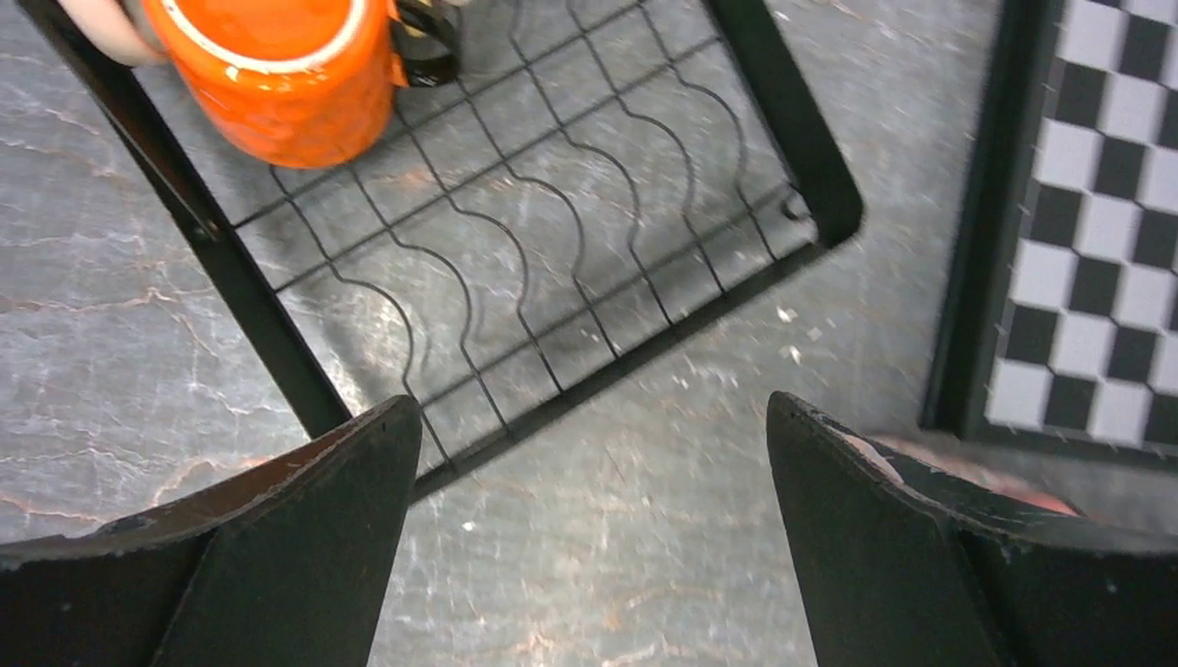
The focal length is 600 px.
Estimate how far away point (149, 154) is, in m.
0.243
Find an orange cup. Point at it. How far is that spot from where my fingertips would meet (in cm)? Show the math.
Where the fingertips would meet: at (590, 410), depth ≈ 14.9 cm
Orange cup: at (292, 68), depth ≈ 21.9 cm
Forward = object depth − fingertip depth = 21.9 − 14.9 = 7.0 cm
Right of the fingertips ≈ -11.1 cm
Down from the fingertips ≈ -11.7 cm
Distance = √(forward² + right² + down²) = √(7.0² + (-11.1)² + (-11.7)²) = 17.6 cm
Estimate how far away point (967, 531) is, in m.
0.070
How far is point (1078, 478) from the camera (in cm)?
40.5
